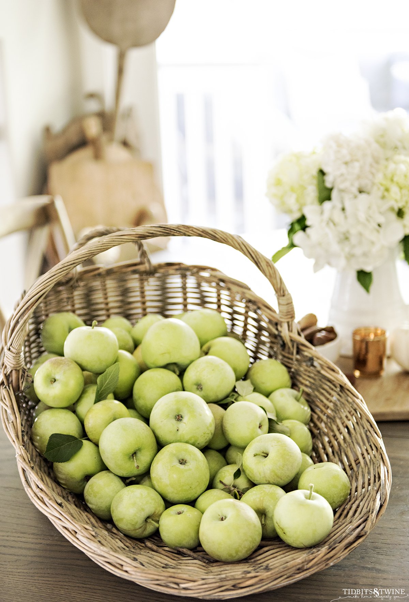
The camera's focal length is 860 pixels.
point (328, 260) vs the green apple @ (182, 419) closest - the green apple @ (182, 419)
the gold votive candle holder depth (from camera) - 1.25 m
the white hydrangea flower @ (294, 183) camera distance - 1.28 m
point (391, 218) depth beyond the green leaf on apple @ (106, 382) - 0.27 m
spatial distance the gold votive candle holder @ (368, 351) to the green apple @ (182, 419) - 0.40 m
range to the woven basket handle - 0.99 m
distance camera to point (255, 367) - 1.10 m
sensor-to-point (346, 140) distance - 1.24 m
